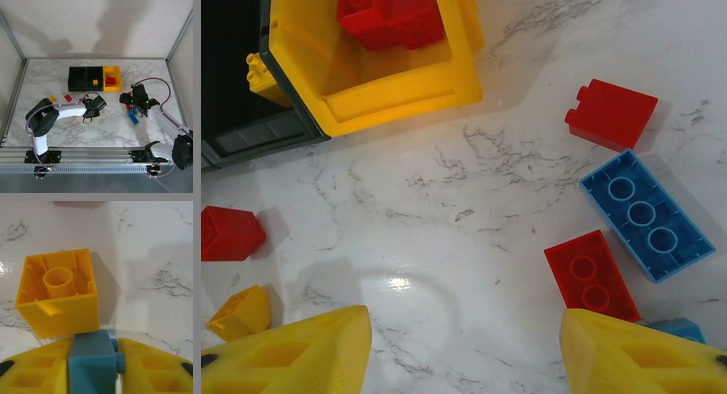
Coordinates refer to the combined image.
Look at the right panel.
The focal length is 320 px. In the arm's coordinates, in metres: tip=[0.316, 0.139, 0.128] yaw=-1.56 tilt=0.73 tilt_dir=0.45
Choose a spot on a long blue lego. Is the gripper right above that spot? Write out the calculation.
Long blue lego: at (644, 215)
Where the gripper would land: (532, 296)
Offset right in the image ≈ 0.062 m
Offset up in the image ≈ 0.043 m
Image right, in the arm's axes = (cos(yaw), sin(yaw)) = (cos(-1.56), sin(-1.56)) = (0.011, -1.000)
Image up, in the arm's axes = (-sin(yaw), cos(yaw)) = (1.000, 0.011)
Move = offset right · image right + offset up · image up = 0.062 · (0.011, -1.000) + 0.043 · (1.000, 0.011) = (0.044, -0.062) m
New position = tip + move = (0.316, 0.139) + (0.044, -0.062) = (0.360, 0.077) m
Length of the move = √(0.044² + (-0.062)²) = 0.076 m
Lined up (within 0.02 m)? 0.076 ≥ 0.02, so no
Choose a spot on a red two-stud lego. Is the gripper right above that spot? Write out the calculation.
Red two-stud lego: at (591, 274)
Where the gripper would land: (532, 296)
Offset right in the image ≈ 0.034 m
Offset up in the image ≈ 0.014 m
Image right, in the arm's axes = (cos(yaw), sin(yaw)) = (cos(-1.56), sin(-1.56)) = (0.011, -1.000)
Image up, in the arm's axes = (-sin(yaw), cos(yaw)) = (1.000, 0.011)
Move = offset right · image right + offset up · image up = 0.034 · (0.011, -1.000) + 0.014 · (1.000, 0.011) = (0.014, -0.034) m
New position = tip + move = (0.316, 0.139) + (0.014, -0.034) = (0.330, 0.105) m
Length of the move = √(0.014² + (-0.034)²) = 0.037 m
Lined up (within 0.02 m)? 0.037 ≥ 0.02, so no
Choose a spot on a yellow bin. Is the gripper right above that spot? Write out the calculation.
Yellow bin: at (398, 95)
Where the gripper would land: (532, 296)
Offset right in the image ≈ -0.076 m
Offset up in the image ≈ 0.127 m
Image right, in the arm's axes = (cos(yaw), sin(yaw)) = (cos(-1.56), sin(-1.56)) = (0.011, -1.000)
Image up, in the arm's axes = (-sin(yaw), cos(yaw)) = (1.000, 0.011)
Move = offset right · image right + offset up · image up = -0.076 · (0.011, -1.000) + 0.127 · (1.000, 0.011) = (0.126, 0.077) m
New position = tip + move = (0.316, 0.139) + (0.126, 0.077) = (0.442, 0.216) m
Length of the move = √(0.126² + 0.077²) = 0.148 m
Lined up (within 0.02 m)? 0.148 ≥ 0.02, so no
